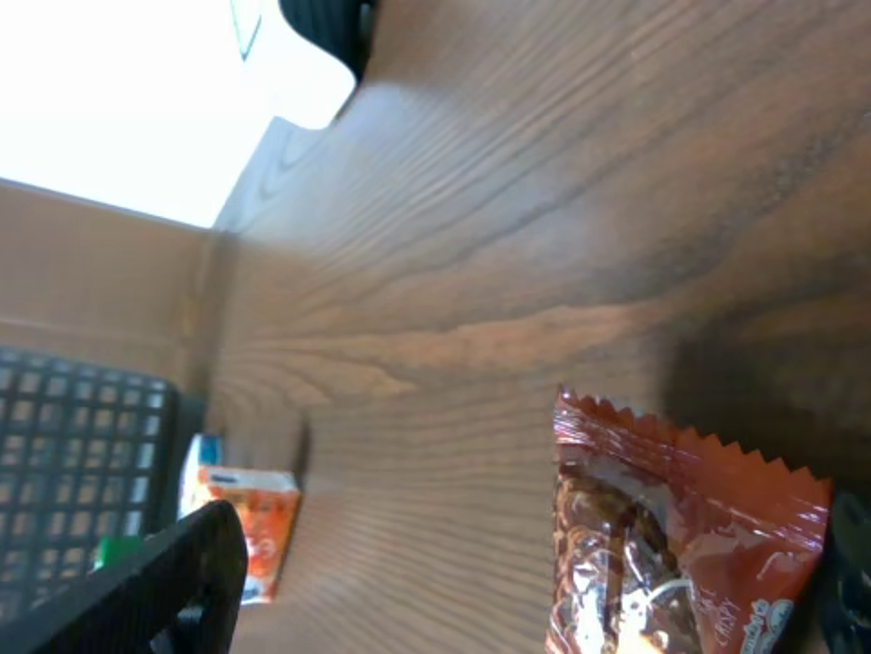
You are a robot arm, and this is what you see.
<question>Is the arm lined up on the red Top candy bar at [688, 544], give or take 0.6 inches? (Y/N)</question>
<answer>N</answer>
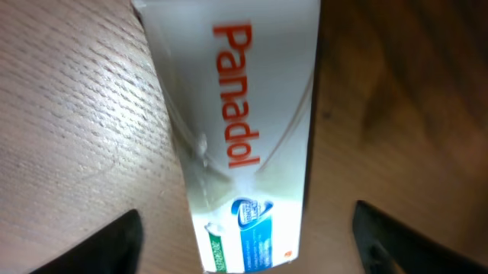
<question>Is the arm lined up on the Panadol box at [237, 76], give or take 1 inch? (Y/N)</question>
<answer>N</answer>
